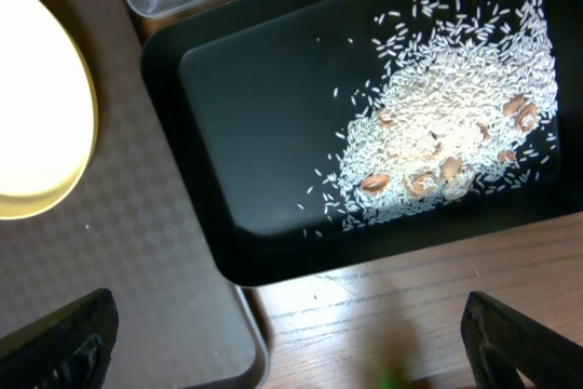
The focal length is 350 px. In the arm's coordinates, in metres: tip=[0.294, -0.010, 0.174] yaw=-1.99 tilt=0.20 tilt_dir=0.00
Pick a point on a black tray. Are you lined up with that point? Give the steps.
Black tray: pixel (241, 71)
Going straight down, the gripper lands at: (305, 180)
Offset right in the picture ≈ -0.049 m
Offset up in the picture ≈ 0.080 m
Picture right, in the arm's axes = (cos(yaw), sin(yaw)) = (cos(-1.99), sin(-1.99)) = (-0.407, -0.913)
Picture up, in the arm's axes = (-sin(yaw), cos(yaw)) = (0.913, -0.407)
Move = offset right · picture right + offset up · picture up = -0.049 · (-0.407, -0.913) + 0.080 · (0.913, -0.407) = (0.093, 0.012) m
Goal = tip + move = (0.294, -0.010) + (0.093, 0.012) = (0.387, 0.002) m
Distance to move = √(0.093² + 0.012²) = 0.094 m
Lined up (within 0.02 m)? 0.094 ≥ 0.02, so no
